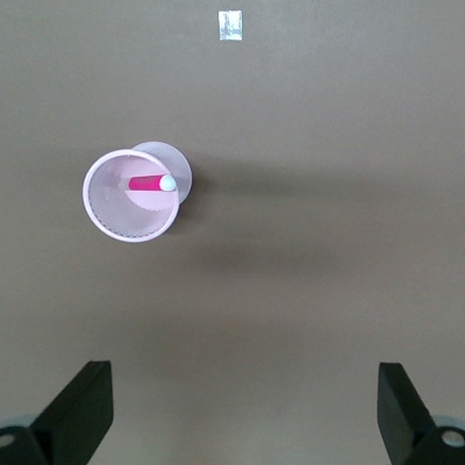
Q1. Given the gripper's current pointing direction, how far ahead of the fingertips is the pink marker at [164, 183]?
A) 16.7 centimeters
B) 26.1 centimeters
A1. B

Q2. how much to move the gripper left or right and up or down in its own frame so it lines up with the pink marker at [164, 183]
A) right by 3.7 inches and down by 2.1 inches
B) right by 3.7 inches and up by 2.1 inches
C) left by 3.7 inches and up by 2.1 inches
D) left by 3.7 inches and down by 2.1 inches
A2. C

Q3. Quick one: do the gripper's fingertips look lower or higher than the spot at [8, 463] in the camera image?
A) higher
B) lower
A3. A

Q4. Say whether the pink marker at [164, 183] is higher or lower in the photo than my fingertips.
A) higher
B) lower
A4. A

